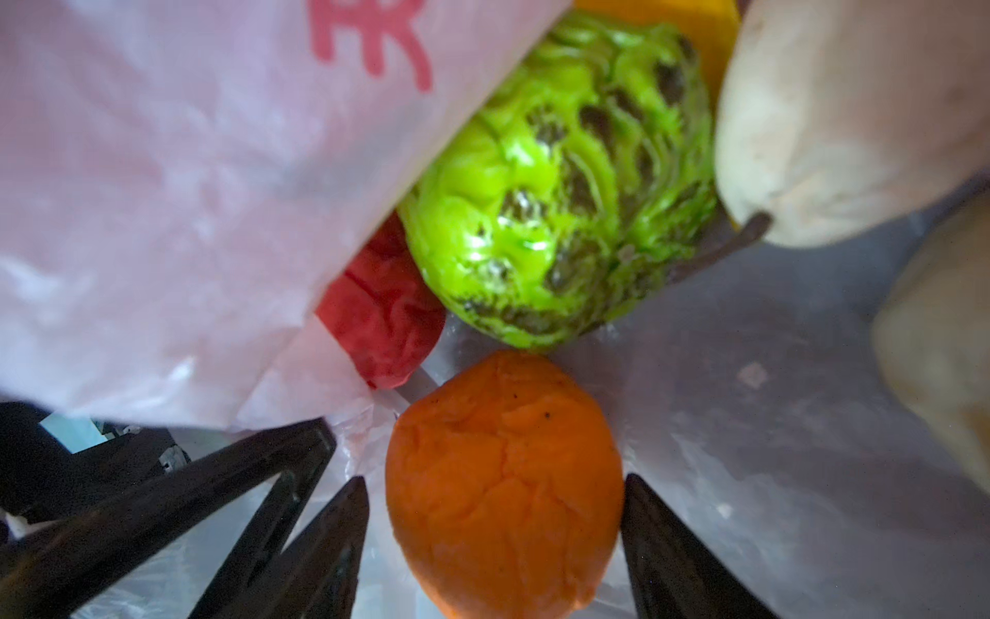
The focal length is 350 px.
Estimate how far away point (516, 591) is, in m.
0.07
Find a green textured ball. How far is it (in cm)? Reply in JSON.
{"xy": [562, 200], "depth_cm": 5.6}
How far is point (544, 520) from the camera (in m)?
0.07
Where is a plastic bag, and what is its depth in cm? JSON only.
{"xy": [218, 136], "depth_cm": 4.3}
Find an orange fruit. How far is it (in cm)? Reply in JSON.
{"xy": [503, 465], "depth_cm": 7.8}
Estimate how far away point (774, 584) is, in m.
0.11
